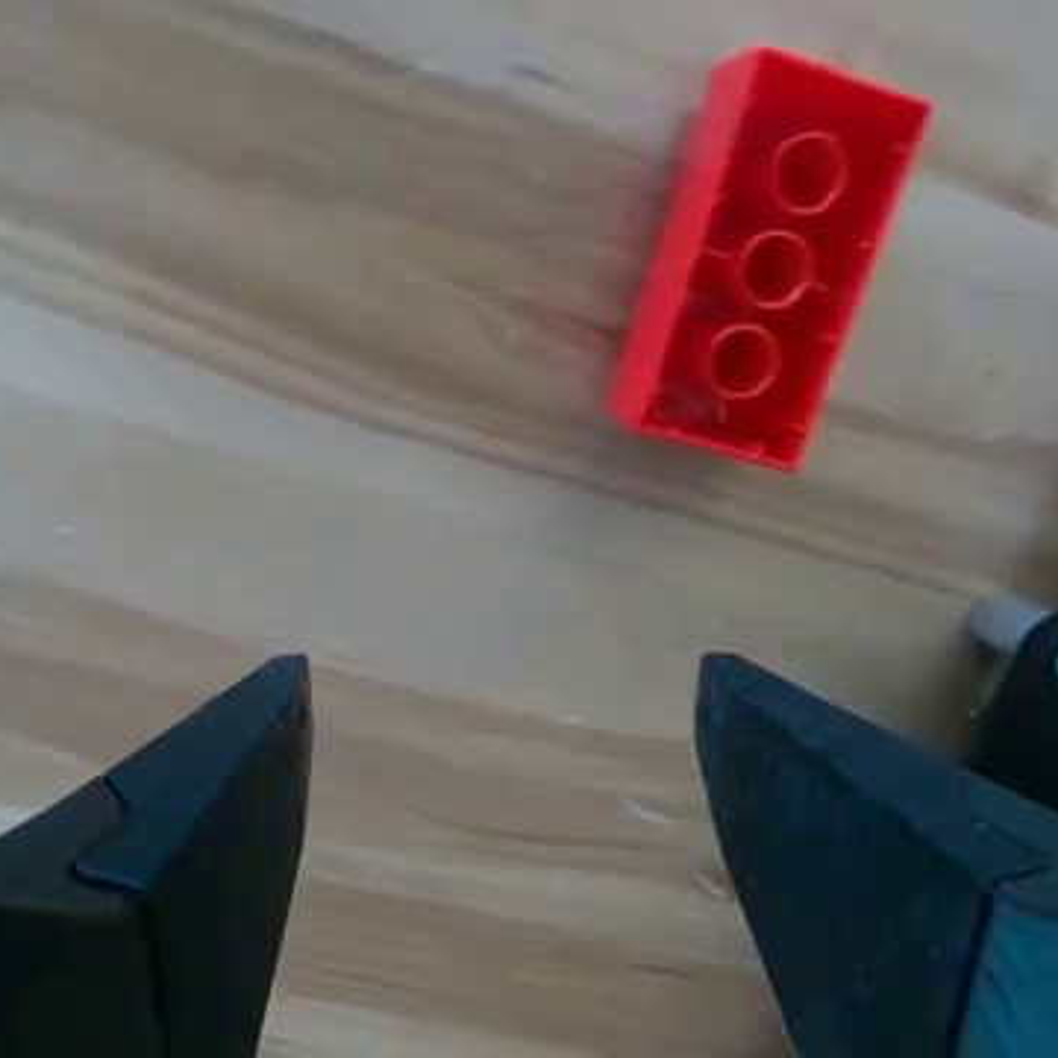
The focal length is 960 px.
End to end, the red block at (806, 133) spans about 2.5 inches.
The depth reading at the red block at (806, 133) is 6.1 inches.
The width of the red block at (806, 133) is 1.4 inches.
